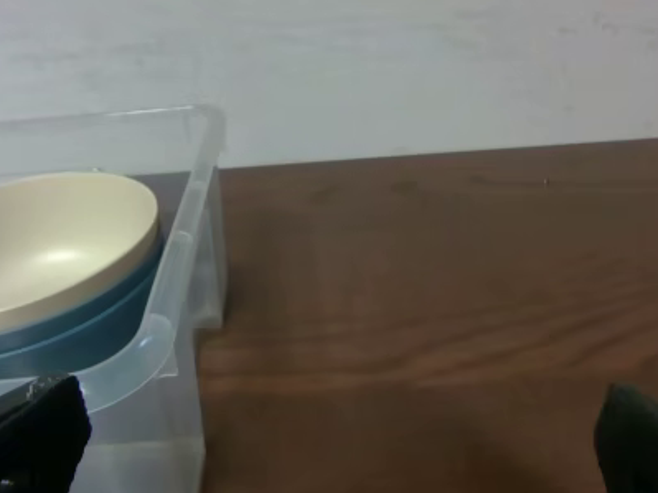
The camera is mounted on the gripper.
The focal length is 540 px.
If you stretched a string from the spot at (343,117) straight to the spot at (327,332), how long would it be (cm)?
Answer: About 28.4 centimetres, straight-line.
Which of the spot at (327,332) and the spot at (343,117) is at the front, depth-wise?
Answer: The spot at (327,332) is the nearer one.
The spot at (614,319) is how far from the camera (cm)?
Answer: 35.9 centimetres, roughly.
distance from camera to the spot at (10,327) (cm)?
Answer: Roughly 25.8 centimetres.
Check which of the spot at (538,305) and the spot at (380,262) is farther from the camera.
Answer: The spot at (380,262) is farther.
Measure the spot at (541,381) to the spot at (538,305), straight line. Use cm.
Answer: Best guess: 7.3 centimetres.
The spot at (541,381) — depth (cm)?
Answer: Approximately 31.7 centimetres.
